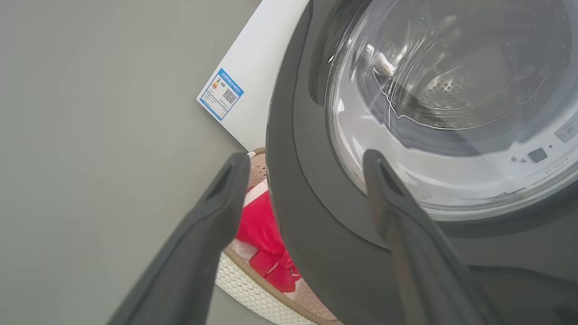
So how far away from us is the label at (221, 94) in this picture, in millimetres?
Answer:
~577 mm
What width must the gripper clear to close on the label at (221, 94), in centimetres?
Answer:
~6.9 cm
